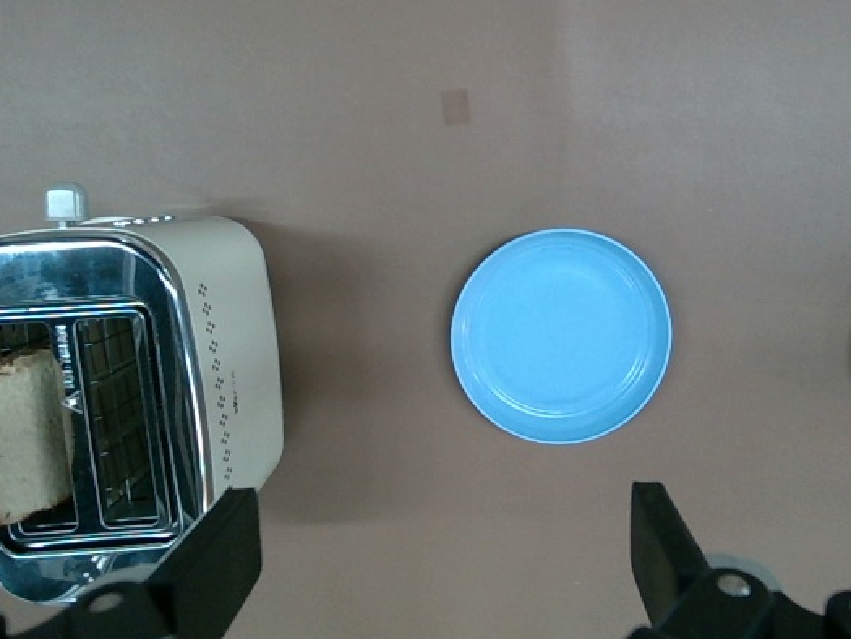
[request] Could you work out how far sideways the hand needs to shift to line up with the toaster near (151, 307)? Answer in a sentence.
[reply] My estimate is 20.0 cm left.
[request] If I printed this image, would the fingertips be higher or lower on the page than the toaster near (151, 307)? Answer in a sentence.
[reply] The fingertips are lower in the image.
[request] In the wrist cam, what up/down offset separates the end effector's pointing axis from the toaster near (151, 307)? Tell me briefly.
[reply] Looks like 1.4 cm up.
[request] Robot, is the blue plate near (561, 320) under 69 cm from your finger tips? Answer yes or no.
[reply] Yes
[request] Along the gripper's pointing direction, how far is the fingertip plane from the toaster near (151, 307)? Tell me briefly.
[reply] 22.5 cm forward.
